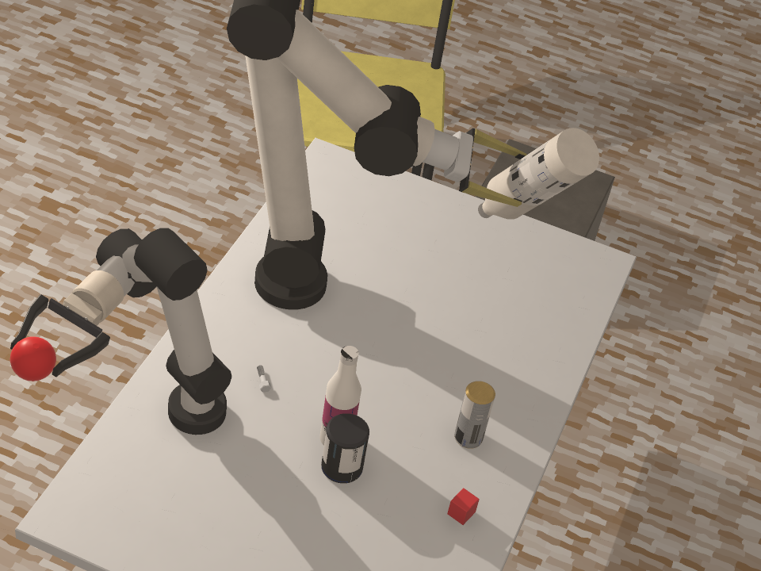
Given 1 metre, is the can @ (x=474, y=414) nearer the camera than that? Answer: no
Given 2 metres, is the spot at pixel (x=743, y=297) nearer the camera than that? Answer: no
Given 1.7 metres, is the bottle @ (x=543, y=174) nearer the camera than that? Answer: no
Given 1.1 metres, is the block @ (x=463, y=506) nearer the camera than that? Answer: no
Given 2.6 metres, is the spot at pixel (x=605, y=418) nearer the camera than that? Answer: no
